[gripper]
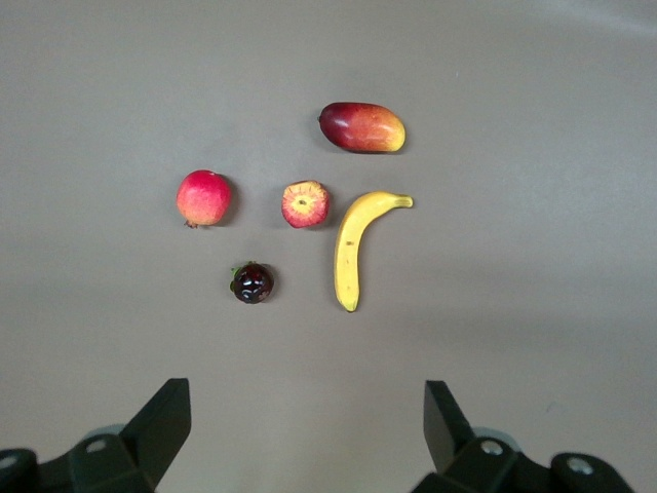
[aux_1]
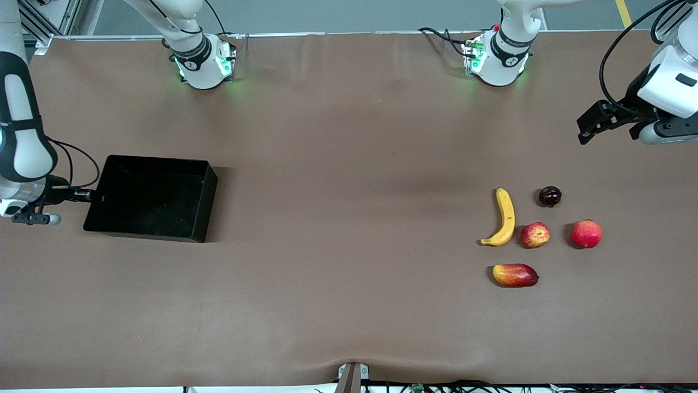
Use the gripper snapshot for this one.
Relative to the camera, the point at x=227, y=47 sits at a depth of 58.7 cm.
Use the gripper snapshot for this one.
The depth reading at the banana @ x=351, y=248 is 57.2 cm.
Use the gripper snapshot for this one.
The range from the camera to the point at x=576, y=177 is 57.8 cm.
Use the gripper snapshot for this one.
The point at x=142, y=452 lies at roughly 11.5 cm from the camera.
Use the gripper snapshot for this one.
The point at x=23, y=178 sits 62.7 cm from the camera.
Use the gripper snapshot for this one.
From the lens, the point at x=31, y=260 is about 64.2 cm away.
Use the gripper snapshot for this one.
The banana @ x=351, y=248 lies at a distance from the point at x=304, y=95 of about 23.8 cm.
